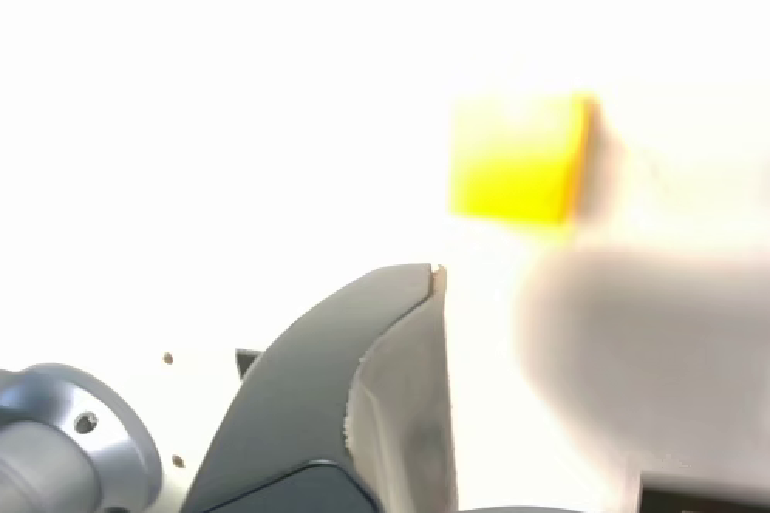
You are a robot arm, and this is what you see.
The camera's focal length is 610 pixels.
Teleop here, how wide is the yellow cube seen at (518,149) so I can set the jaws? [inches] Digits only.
1.5

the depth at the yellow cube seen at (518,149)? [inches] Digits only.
6.9

